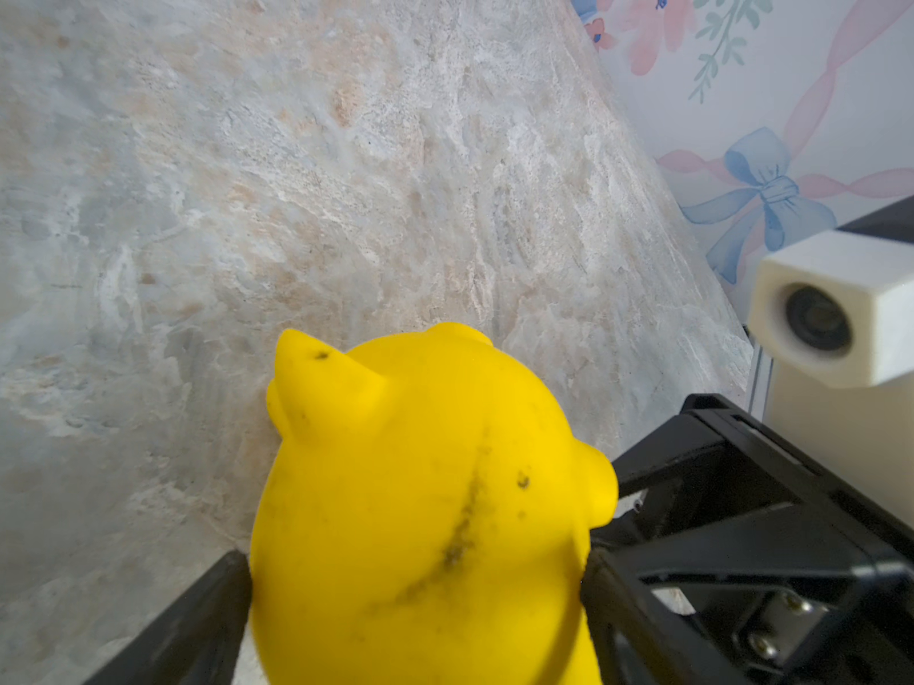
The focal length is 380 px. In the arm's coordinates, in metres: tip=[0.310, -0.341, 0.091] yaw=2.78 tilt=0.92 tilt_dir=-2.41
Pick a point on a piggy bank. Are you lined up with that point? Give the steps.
Piggy bank: at (436, 500)
Going straight down, the gripper lands at: (418, 566)
Offset right in the image ≈ -0.005 m (measured parallel to the ground, though from here the point appears right of the landing spot)
Offset up in the image ≈ 0.014 m
Image right, in the arm's axes = (cos(yaw), sin(yaw)) = (cos(2.78), sin(2.78)) = (-0.935, 0.354)
Image up, in the arm's axes = (-sin(yaw), cos(yaw)) = (-0.354, -0.935)
Move = offset right × image right + offset up × image up = -0.005 × (-0.935, 0.354) + 0.014 × (-0.354, -0.935) = (0.000, -0.015) m
New position = tip + move = (0.310, -0.341) + (0.000, -0.015) = (0.310, -0.356) m
Distance to move = √(0.000² + (-0.015)²) = 0.015 m
Lined up (within 0.02 m)? 0.015 < 0.02, so yes
